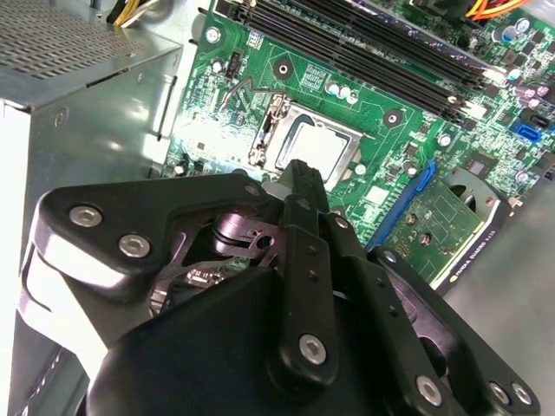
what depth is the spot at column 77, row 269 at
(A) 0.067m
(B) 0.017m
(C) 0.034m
(A) 0.067m
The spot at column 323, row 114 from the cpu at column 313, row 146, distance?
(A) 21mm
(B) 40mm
(A) 21mm
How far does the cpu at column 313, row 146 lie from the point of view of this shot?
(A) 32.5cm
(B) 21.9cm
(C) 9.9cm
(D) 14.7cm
(B) 21.9cm
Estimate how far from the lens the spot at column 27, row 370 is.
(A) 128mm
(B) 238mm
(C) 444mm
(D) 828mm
(A) 128mm
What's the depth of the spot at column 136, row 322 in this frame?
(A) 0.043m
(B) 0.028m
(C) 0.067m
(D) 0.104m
(C) 0.067m
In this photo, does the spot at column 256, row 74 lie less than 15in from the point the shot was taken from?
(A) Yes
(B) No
(A) Yes
